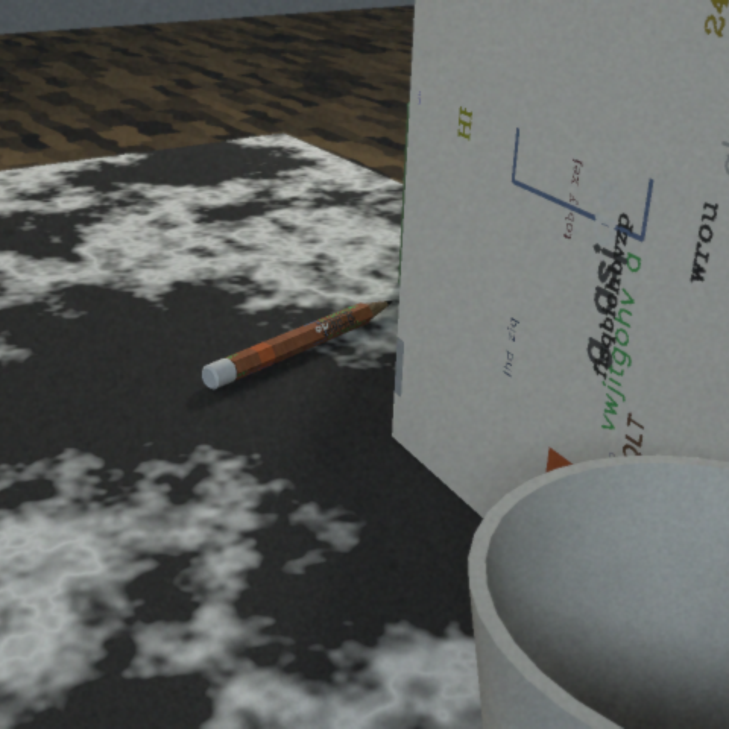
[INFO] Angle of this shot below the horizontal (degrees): 26
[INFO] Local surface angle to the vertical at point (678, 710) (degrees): 9
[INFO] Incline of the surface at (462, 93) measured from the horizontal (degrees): 90
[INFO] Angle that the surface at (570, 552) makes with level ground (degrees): 81
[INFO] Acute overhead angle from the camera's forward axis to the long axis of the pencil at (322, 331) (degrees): 40
